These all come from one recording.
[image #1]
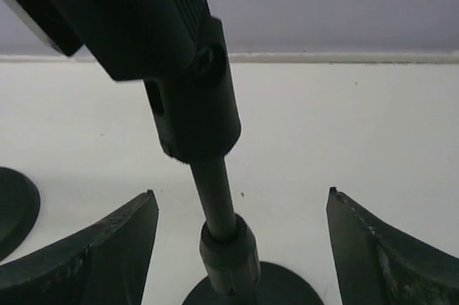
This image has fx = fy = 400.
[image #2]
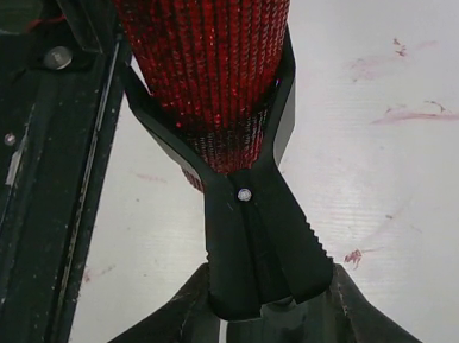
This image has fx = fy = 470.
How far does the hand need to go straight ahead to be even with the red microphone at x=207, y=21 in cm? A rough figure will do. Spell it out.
one centimetre
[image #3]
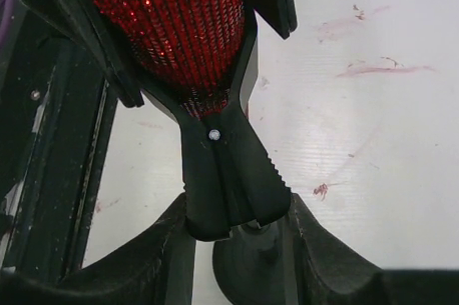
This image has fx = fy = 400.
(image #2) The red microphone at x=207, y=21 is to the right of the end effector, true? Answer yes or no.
no
